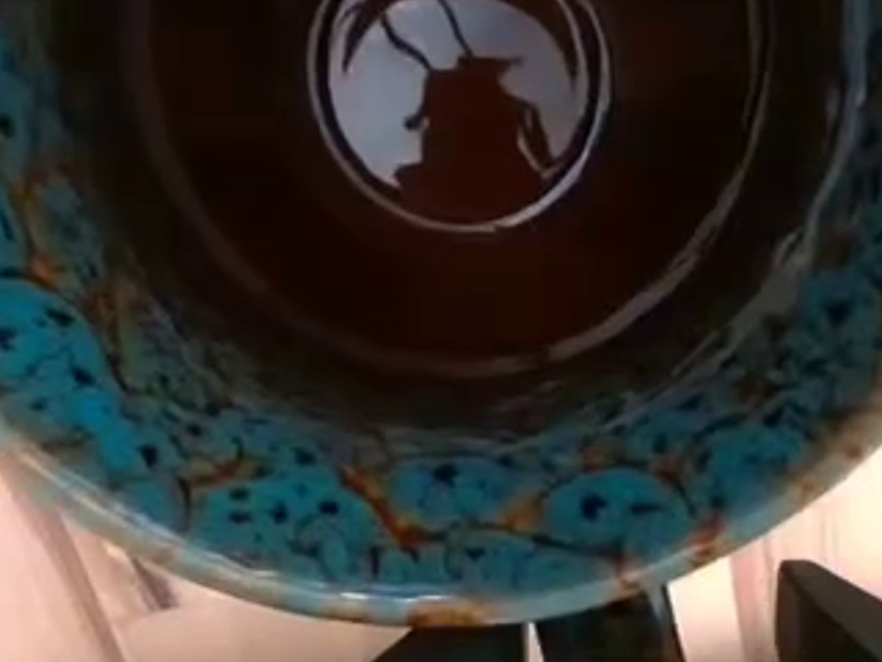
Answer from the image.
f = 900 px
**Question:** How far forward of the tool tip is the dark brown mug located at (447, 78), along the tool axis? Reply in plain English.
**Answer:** To be level with the dark brown mug located at (447, 78), the gripper must still advance 2.9 inches.

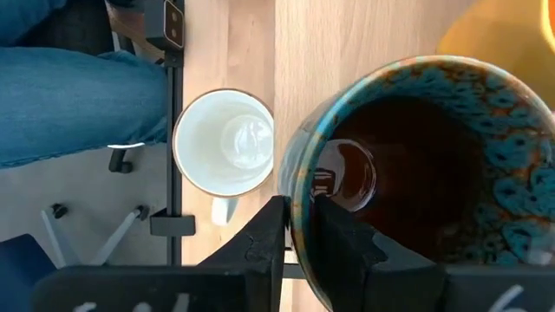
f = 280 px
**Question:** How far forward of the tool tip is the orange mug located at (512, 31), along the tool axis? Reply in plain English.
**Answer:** To be level with the orange mug located at (512, 31), the gripper must still advance 1.5 inches.

